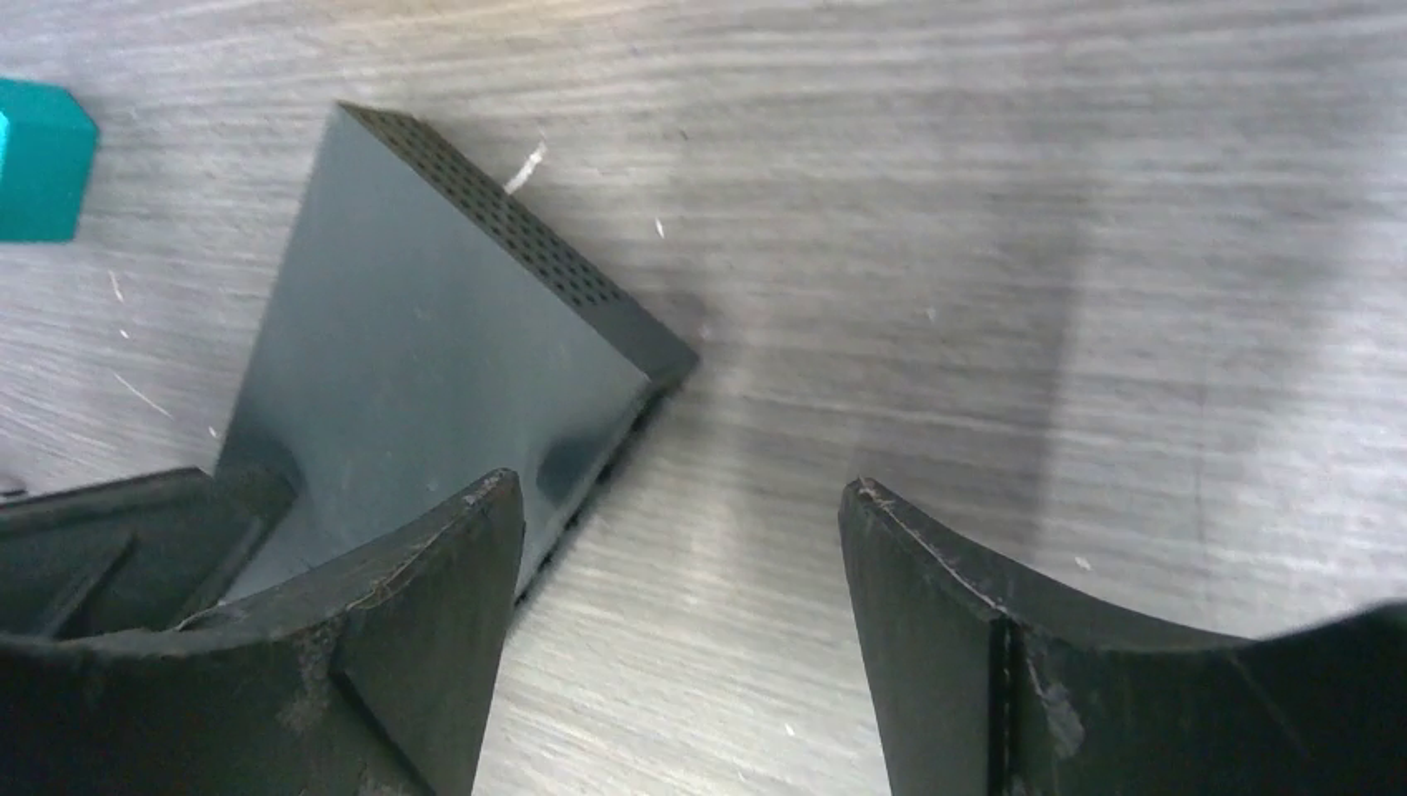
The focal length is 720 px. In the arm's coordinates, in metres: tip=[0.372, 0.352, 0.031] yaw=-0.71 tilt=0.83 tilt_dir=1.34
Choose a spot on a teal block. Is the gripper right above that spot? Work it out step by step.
Teal block: pixel (45, 125)
Going straight down, the gripper lands at: (714, 475)
Error right in the picture ≈ -0.228 m
Error up in the picture ≈ 0.095 m
Picture right, in the arm's axes = (cos(yaw), sin(yaw)) = (cos(-0.71), sin(-0.71)) = (0.758, -0.652)
Picture up, in the arm's axes = (-sin(yaw), cos(yaw)) = (0.652, 0.758)
Move = error right * picture right + error up * picture up = -0.228 * (0.758, -0.652) + 0.095 * (0.652, 0.758) = (-0.111, 0.221) m
New position = tip + move = (0.372, 0.352) + (-0.111, 0.221) = (0.261, 0.573) m
Length of the move = sqrt((-0.111)^2 + 0.221^2) = 0.247 m
Lined up (within 0.02 m)? 0.247 >= 0.02, so no
